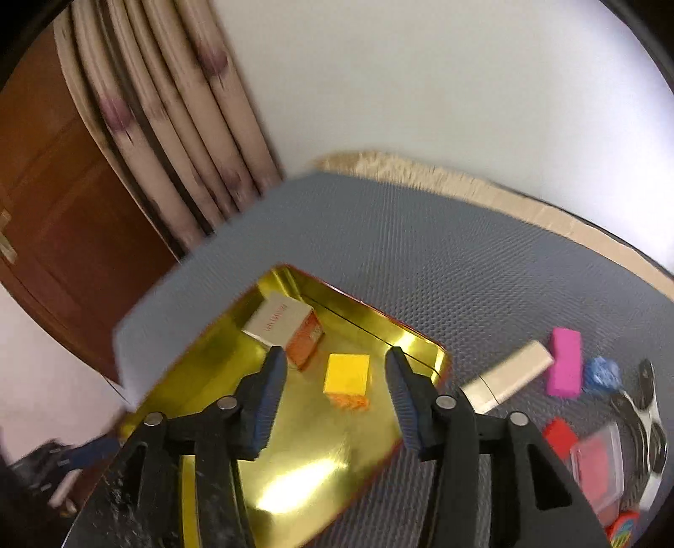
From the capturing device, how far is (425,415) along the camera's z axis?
0.241ft

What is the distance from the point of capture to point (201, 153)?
59.1 centimetres

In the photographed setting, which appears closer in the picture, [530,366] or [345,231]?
[530,366]

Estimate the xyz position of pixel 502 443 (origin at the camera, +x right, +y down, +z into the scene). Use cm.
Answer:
(5.3, 5.0, 6.0)

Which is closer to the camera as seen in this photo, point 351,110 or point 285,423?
point 285,423

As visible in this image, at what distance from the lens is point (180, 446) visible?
0.200 ft

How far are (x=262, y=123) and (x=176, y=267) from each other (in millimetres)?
448

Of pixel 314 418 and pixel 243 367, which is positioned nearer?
pixel 314 418

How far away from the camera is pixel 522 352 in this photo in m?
0.166

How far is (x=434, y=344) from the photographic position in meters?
0.161

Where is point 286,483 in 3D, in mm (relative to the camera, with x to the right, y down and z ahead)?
(-42, 162, 168)

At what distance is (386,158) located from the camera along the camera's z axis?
1.458 ft

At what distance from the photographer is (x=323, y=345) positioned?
0.788 ft

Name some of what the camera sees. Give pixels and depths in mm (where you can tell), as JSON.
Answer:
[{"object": "pink block", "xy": [565, 363]}, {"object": "yellow block", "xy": [348, 377], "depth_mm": 177}, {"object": "cream bar", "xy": [506, 375], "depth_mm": 159}]

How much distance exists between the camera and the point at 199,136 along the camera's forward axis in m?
0.564

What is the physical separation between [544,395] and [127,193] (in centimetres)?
92.2

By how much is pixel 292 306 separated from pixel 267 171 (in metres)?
0.605

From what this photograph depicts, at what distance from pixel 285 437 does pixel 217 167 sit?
2.342 feet
